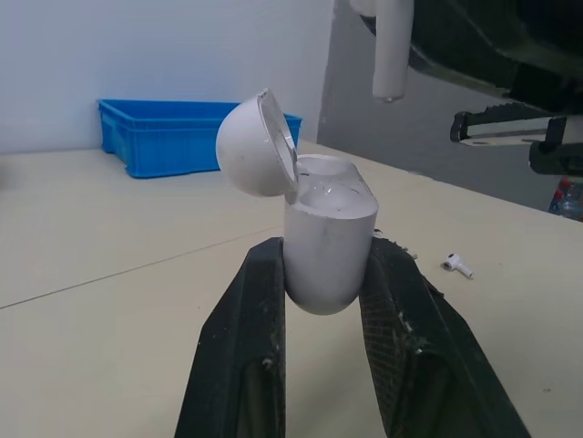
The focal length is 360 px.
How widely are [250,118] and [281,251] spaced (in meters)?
0.032

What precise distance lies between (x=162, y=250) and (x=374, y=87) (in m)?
0.289

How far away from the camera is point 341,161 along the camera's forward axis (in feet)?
0.280

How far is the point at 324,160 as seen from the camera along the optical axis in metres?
0.084

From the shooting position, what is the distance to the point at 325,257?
0.250 ft

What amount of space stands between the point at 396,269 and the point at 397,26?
46 mm

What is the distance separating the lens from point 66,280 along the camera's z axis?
0.873ft

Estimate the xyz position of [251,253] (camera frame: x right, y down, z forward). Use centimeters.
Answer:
(-0.9, 0.8, 8.4)

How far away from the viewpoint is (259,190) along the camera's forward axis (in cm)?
7.8

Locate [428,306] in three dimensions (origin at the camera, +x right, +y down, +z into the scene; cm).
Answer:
(2.5, 1.6, 6.6)

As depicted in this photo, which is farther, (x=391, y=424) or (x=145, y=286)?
(x=145, y=286)

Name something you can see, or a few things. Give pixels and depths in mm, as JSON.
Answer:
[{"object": "white earbud case", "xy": [326, 239], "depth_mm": 74}]

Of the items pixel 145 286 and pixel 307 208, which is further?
pixel 145 286

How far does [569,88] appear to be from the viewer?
0.083m

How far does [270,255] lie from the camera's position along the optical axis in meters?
0.082

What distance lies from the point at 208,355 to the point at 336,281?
31mm

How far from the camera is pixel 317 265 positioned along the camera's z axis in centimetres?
7.7

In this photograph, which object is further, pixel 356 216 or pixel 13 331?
pixel 13 331
